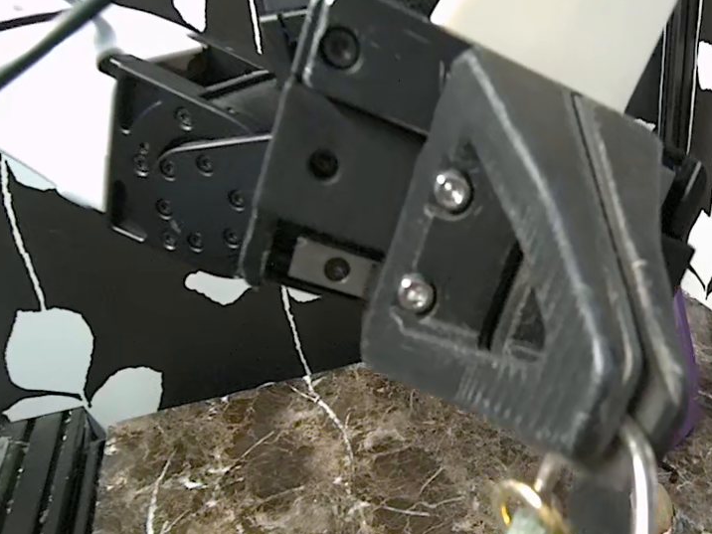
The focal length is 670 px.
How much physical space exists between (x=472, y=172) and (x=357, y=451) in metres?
0.569

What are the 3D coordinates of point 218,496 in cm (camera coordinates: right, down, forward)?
(-11.2, 19.1, 64.8)

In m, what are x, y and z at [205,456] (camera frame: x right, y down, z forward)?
(-0.131, 0.171, 0.703)

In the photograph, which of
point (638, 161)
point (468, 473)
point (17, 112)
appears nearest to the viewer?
point (638, 161)

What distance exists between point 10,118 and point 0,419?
64.7 cm

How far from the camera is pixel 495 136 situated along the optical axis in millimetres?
113

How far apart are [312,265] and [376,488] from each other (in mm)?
491

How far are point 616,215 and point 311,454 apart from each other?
0.604 meters

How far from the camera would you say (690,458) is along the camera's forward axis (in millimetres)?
561

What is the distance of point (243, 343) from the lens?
0.827 meters

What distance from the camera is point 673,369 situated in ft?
0.242

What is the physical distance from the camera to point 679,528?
0.494m

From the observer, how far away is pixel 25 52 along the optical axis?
0.226 m

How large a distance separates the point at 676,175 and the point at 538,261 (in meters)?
0.085

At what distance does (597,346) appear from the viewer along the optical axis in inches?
2.99

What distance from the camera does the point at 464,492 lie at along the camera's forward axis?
585 mm

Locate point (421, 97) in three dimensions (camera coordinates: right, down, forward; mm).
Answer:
(14, -30, 134)

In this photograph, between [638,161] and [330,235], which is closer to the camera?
[638,161]

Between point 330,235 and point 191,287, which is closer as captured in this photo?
point 330,235

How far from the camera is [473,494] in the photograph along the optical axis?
0.579m

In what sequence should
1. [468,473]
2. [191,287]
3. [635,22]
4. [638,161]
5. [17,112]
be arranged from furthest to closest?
[191,287] → [468,473] → [17,112] → [635,22] → [638,161]

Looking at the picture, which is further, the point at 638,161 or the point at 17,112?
the point at 17,112

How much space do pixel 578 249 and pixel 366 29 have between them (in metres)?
0.065
